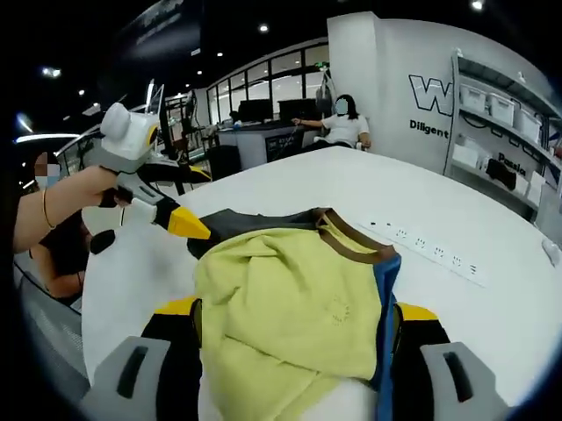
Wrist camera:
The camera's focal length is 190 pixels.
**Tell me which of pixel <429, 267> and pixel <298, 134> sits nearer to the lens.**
pixel <429, 267>

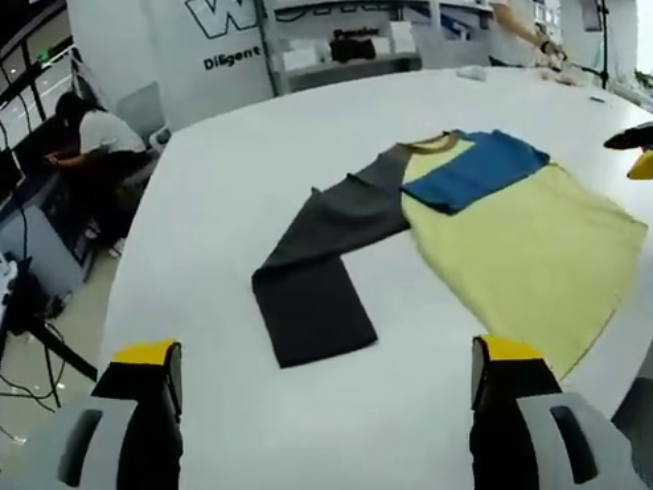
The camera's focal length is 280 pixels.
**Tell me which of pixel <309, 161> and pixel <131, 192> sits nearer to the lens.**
pixel <309, 161>

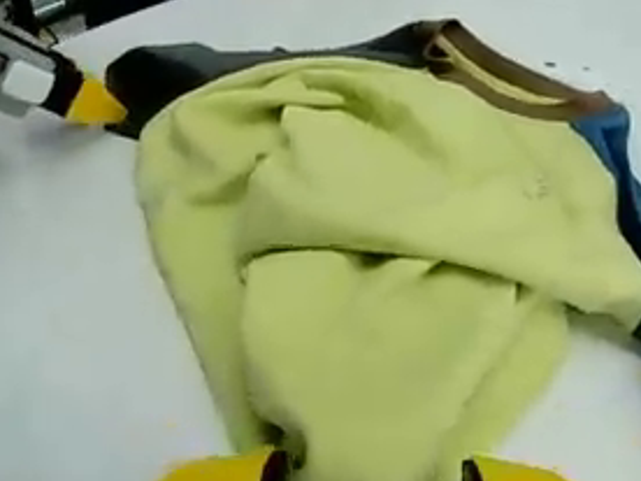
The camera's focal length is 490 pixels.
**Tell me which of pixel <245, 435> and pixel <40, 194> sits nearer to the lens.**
pixel <245, 435>

